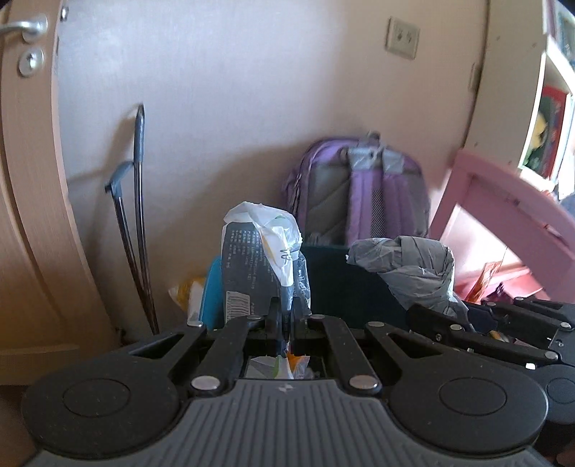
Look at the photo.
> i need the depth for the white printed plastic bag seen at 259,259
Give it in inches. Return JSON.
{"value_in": 5.3}
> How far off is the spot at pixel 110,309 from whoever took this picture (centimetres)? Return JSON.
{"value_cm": 67.3}
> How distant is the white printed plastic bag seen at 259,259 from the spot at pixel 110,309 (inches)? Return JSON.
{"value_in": 30.4}
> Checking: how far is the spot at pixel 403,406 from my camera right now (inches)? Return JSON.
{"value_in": 1.9}
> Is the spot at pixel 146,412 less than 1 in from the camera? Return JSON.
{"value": false}
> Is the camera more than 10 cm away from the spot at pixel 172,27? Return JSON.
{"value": true}
